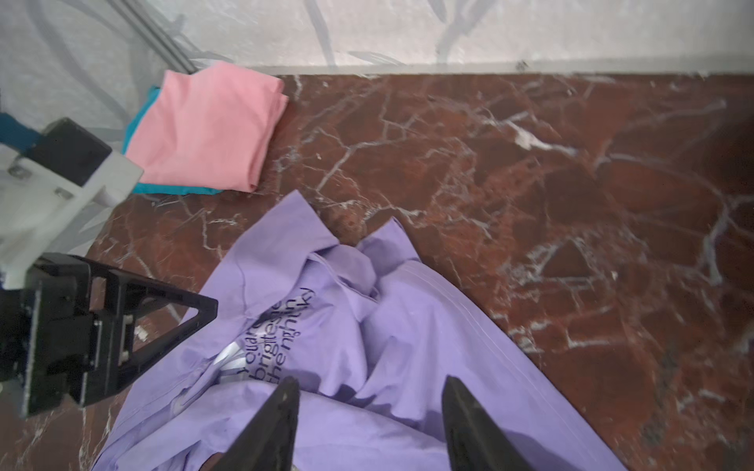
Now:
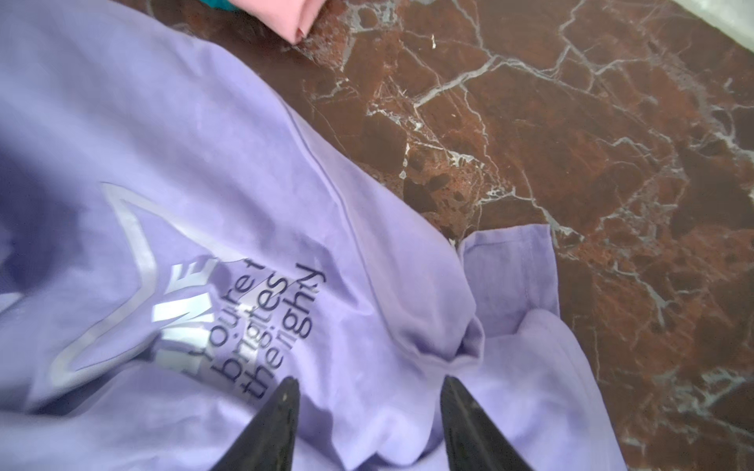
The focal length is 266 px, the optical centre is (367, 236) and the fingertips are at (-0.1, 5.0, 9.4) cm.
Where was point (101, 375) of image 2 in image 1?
[195, 398]
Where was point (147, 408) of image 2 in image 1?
[213, 398]
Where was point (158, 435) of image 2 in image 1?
[220, 407]
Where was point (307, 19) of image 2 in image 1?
[254, 178]
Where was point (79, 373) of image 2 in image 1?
[185, 402]
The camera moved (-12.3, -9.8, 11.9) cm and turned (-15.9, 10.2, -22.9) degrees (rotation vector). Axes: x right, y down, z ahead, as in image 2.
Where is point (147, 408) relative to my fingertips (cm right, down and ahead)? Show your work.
Same point in image 1: (213, 398)
Lens distortion: small
Without the rotation = (213, 398) rotated by (15.9, -10.2, 22.9) degrees = (120, 245)
Shift in y = 245 - 408 = -163 px
Pixels from centre = 245 - 236 = 9 px
Depth = (focal length · move down - pixels from centre · move ahead) / shift = (266 · (-9.8) - 9 · 11.9) / (-163) = (-2606.8 - 107.1) / (-163) = -2713.9 / (-163) = 16.6 cm
Right of the camera ≈ -13.8 cm
Down from the camera ≈ 10.0 cm
Offset = (right, down, depth) - fingertips = (-13.8, 10.0, 16.6) - (-0.1, 5.0, 9.4) = (-13.7, 5.0, 7.2) cm
Between the fingers? no
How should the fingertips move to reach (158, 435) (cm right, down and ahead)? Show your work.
Same point in image 1: (220, 407)
Lens distortion: small
Without the rotation = (220, 407) rotated by (15.9, -10.2, 22.9) degrees = (126, 255)
Shift in y = 255 - 435 = -180 px
Pixels from centre = 255 - 236 = 19 px
Depth = (focal length · move down - pixels from centre · move ahead) / shift = (266 · (-9.8) - 19 · 11.9) / (-180) = (-2606.8 - 226.1) / (-180) = -2832.9 / (-180) = 15.7 cm
Right of the camera ≈ -12.4 cm
Down from the camera ≈ 11.0 cm
Offset = (right, down, depth) - fingertips = (-12.4, 11.0, 15.7) - (-0.1, 5.0, 9.4) = (-12.3, 6.0, 6.3) cm
Between the fingers? no
